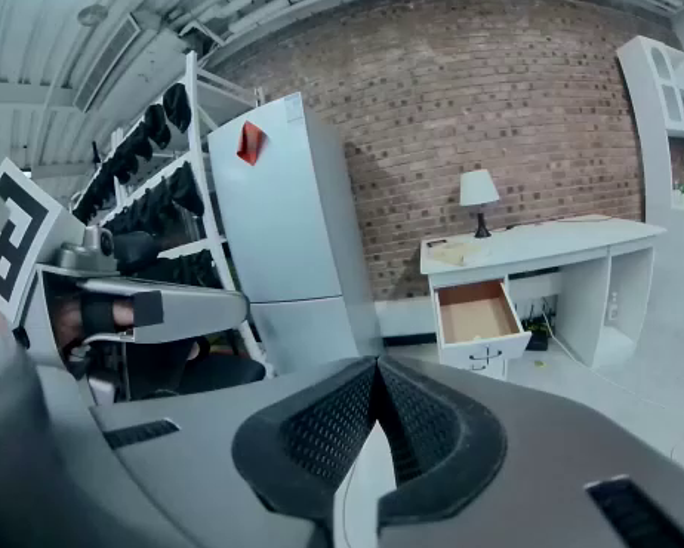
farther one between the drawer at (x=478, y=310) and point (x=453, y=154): point (x=453, y=154)
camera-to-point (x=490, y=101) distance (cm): 89.5
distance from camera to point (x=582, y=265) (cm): 73.7
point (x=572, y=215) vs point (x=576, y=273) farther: point (x=572, y=215)
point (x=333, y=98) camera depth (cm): 118.9
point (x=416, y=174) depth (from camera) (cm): 120.3
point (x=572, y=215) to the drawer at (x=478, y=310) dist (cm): 101.4
